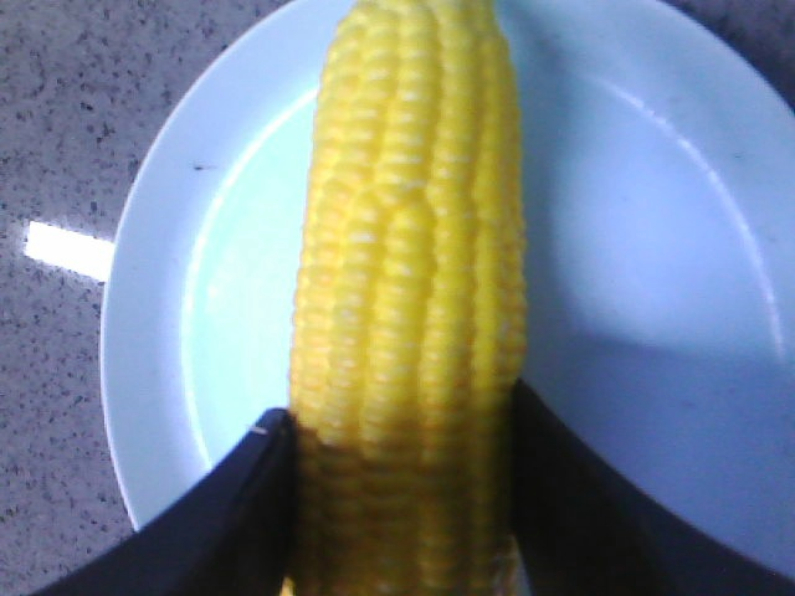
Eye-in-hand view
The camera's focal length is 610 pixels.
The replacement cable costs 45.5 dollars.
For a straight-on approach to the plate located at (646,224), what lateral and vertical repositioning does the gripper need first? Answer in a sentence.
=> Centering the claw on the plate located at (646,224) means moving it 2.0 inches right and 1.4 inches up.
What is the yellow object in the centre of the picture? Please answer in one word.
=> Corn
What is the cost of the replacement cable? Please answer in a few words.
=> 45.5 dollars
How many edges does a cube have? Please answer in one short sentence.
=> A cube has twelve edges.
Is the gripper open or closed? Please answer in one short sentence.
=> The gripper is closed around an object.
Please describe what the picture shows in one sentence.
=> The picture shows a yellow ear of corn held between two dark gripper fingers above a pale blue plate on a grey speckled surface.
